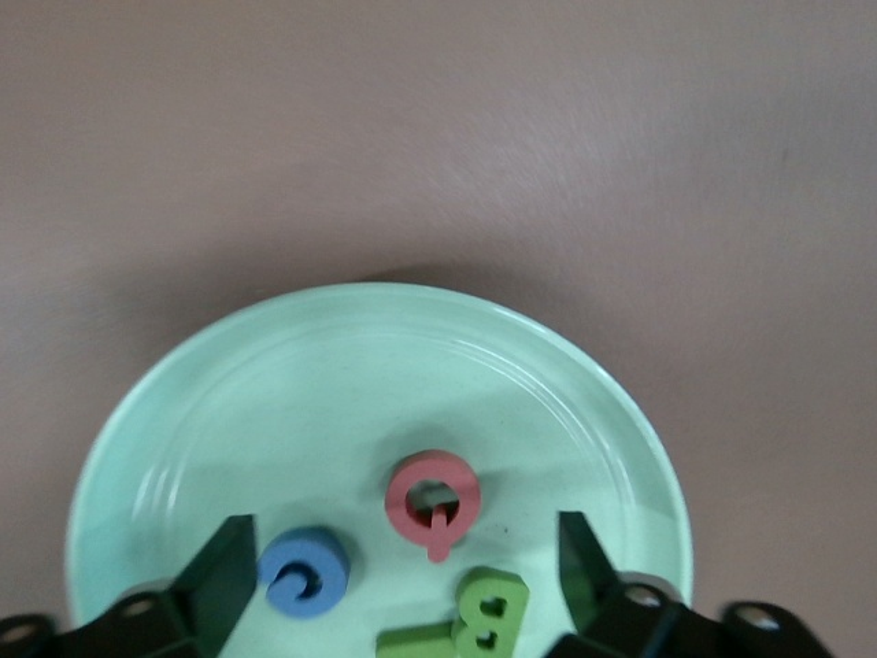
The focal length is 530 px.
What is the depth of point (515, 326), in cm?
16.3
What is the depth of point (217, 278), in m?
0.177
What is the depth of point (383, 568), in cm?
19.3
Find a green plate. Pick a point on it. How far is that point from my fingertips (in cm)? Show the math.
Where the fingertips would meet: at (406, 524), depth ≈ 16.4 cm
Green plate: at (281, 417), depth ≈ 18.2 cm
Ahead = object depth − fingertip depth = 18.2 − 16.4 = 1.8 cm
Right of the fingertips ≈ -4.4 cm
Down from the fingertips ≈ -3.0 cm
Straight-line distance = √(ahead² + right² + down²) = √(1.8² + (-4.4)² + (-3.0)²) = 5.6 cm
